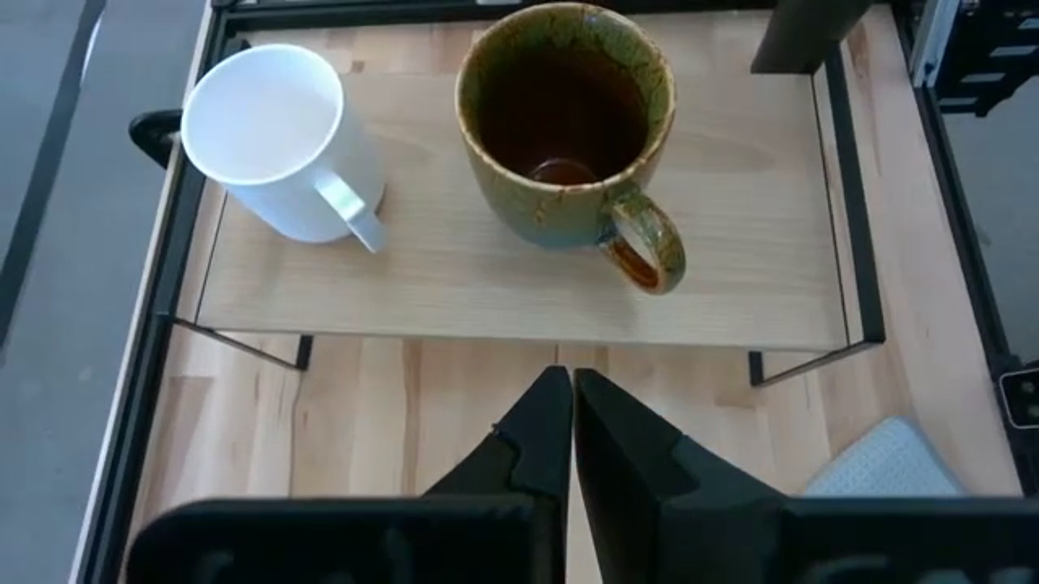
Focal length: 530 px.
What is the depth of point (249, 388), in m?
0.49
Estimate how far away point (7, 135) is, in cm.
163.5
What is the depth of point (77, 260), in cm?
149.5
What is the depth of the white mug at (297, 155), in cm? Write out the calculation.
Real size: about 8.1 cm
Opposite edges: (253, 211), (345, 95)
Size in pixels = sqrt((345 - 253)^2 + (211 - 95)^2) = 148 px
Distance from the camera = focal length * real size / size in pixels = 530 * 8.1 / 148 = 29.0 cm
